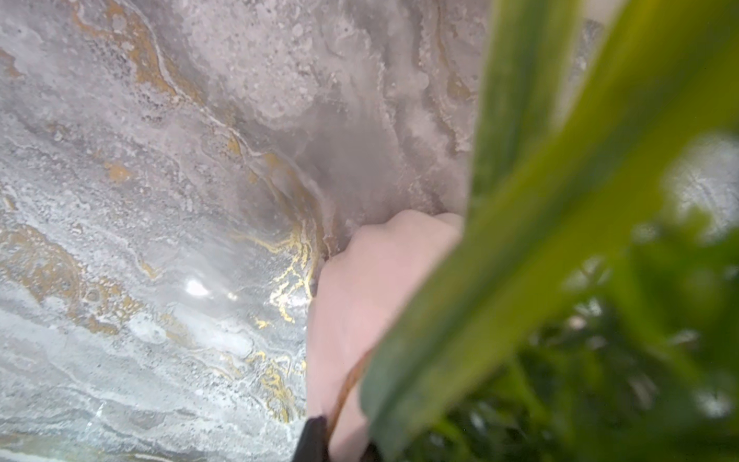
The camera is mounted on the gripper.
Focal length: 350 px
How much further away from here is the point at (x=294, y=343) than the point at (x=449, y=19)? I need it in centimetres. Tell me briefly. The front-to-back separation from the point at (x=449, y=19) back to the point at (x=294, y=343) is 2.8 centimeters.
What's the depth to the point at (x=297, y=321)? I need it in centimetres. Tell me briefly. From the lens, the point at (x=297, y=321) is about 15.9 centimeters away.
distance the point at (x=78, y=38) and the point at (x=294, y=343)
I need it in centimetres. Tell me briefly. The real-world distance between the point at (x=78, y=38) and the point at (x=294, y=343) is approximately 14.0 centimeters.
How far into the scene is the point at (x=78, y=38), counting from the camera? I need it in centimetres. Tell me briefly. From the lens, the point at (x=78, y=38) is about 11.8 centimeters away.
